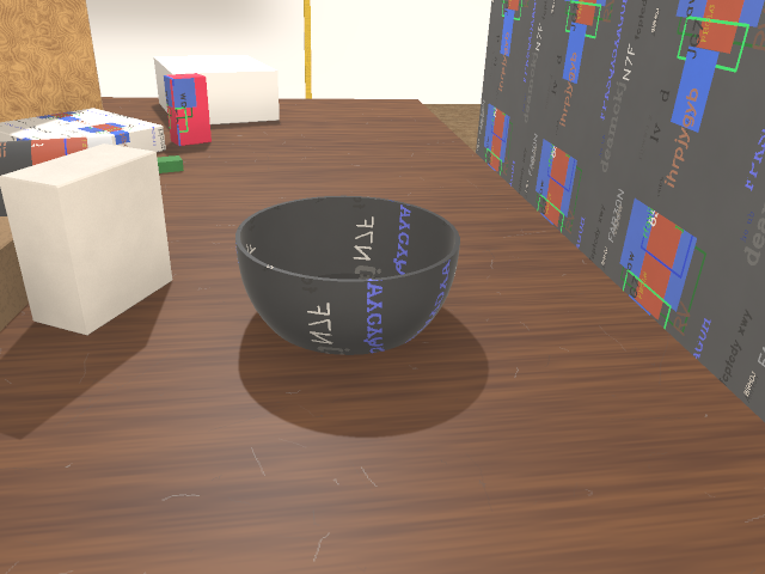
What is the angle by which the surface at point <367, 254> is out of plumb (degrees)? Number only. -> 24
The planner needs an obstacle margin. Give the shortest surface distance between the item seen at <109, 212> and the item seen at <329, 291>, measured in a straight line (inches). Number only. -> 2.0
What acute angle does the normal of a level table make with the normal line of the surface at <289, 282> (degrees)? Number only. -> 89
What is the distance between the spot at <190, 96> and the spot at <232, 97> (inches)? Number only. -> 4.0
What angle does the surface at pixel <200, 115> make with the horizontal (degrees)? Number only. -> 90
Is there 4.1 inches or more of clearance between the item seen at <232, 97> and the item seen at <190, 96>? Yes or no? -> No
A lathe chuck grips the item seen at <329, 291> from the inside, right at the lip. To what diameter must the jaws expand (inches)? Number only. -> 4.3
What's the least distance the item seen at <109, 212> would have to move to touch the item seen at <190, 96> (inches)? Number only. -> 11.3
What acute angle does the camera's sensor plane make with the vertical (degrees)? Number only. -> 27
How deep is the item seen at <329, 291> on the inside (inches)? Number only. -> 1.7
